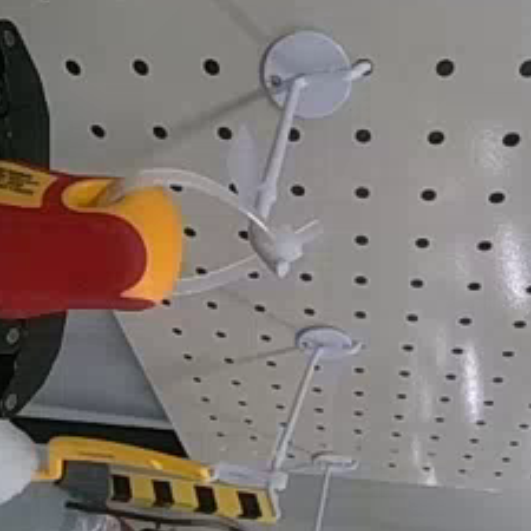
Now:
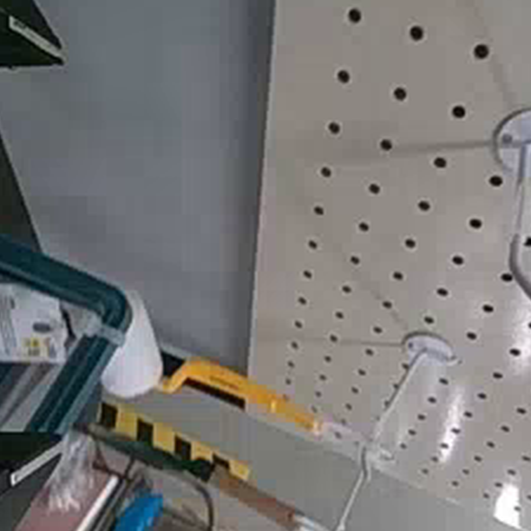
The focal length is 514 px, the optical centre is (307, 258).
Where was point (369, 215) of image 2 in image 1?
[188, 218]
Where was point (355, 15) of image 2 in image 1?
out of view
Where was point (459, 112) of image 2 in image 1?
[211, 66]
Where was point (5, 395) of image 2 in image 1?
out of view
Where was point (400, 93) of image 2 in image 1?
[140, 66]
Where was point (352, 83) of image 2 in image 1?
[86, 74]
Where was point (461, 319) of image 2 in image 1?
[341, 300]
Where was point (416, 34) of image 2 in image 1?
out of view
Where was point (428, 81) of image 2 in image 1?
[162, 40]
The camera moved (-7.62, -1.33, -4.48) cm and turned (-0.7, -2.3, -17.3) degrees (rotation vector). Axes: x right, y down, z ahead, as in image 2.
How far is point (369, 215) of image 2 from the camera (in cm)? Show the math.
Same point in image 1: (188, 218)
Lens distortion: small
Without the rotation = (188, 218) rotated by (0.7, 2.3, 17.3) degrees = (227, 182)
Parallax in x = 227 - 369 = -142 px
Pixels from centre = 227 - 307 = -80 px
Depth = (focal length · move right - pixels from centre · move ahead) / parallax = (514 · (-7.62) - (-80) · (-4.48)) / (-142) = (-3916.68 - 358.4) / (-142) = -4275.08 / (-142) = 30.1 cm
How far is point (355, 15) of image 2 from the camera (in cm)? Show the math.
Same point in image 1: out of view, so can't triangulate
Depth by eye ≈ 23.1 cm
